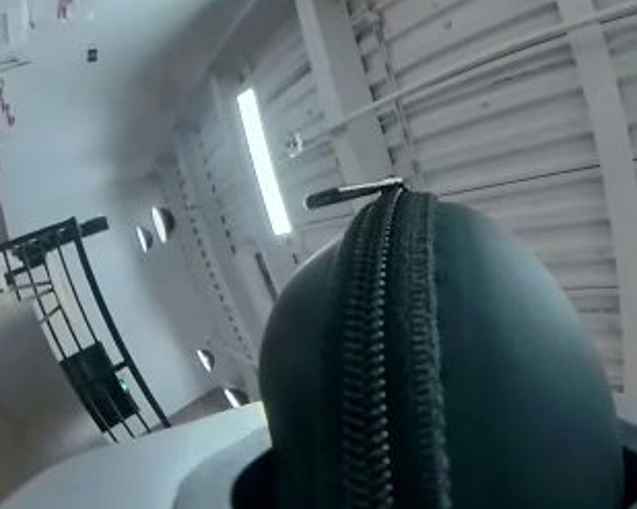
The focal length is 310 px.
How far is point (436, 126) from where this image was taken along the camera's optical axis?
180.1cm

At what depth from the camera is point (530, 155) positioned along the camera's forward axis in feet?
4.52

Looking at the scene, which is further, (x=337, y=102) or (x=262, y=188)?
(x=262, y=188)

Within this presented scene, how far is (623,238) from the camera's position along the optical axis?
93.4 cm

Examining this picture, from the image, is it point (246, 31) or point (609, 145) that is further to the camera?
point (246, 31)

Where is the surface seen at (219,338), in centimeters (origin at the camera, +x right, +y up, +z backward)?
(-248.6, -205.9, -804.8)

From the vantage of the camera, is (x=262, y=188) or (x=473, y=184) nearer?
(x=473, y=184)

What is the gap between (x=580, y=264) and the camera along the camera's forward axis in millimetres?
1356

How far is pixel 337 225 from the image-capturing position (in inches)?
116.80

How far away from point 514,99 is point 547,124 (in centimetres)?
24.3

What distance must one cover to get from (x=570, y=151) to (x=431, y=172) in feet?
3.06

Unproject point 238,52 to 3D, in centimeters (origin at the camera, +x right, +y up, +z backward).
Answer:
(-99.5, 208.3, -309.3)

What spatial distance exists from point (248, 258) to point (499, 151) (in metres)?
3.23

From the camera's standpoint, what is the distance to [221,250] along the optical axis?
528.3 cm

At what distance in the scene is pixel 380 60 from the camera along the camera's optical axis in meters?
1.96

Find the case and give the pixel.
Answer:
(431,406)

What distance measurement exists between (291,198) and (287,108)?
0.94 metres

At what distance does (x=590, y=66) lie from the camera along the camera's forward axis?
0.80 metres
